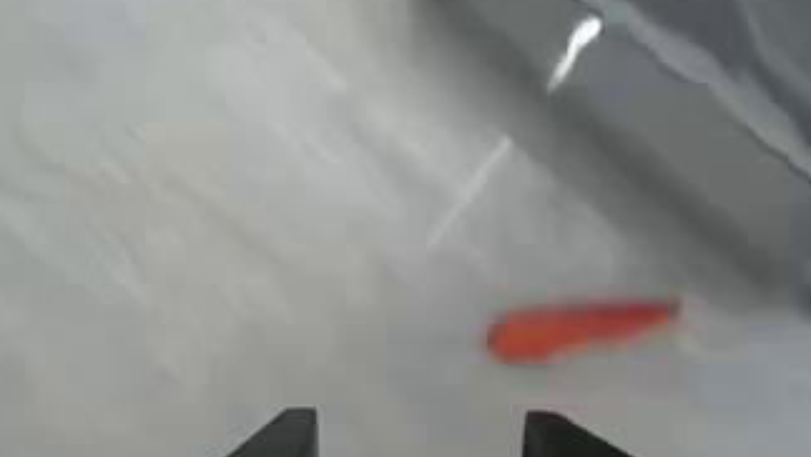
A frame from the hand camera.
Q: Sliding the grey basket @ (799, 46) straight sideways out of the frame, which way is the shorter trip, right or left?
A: Right
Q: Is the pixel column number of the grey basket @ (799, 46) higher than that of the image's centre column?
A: Yes
